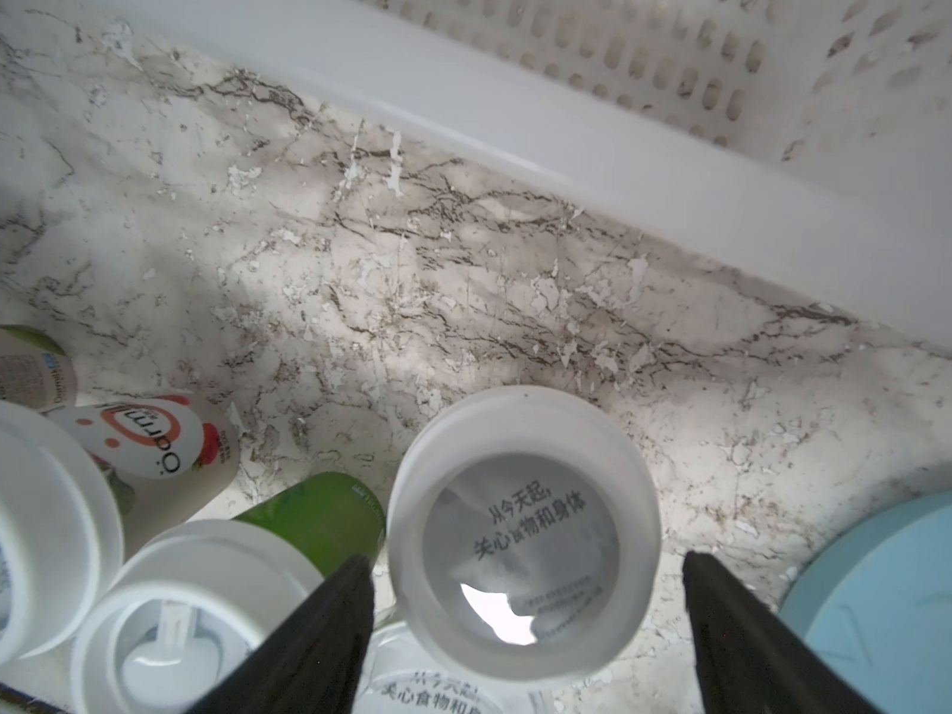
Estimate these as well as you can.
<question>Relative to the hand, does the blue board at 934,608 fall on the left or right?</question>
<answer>Pretty sure it's right.</answer>
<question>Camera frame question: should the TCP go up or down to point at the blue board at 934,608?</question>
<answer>Down, in the image.</answer>
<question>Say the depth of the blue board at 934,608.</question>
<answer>It's about 0.168 meters away.</answer>
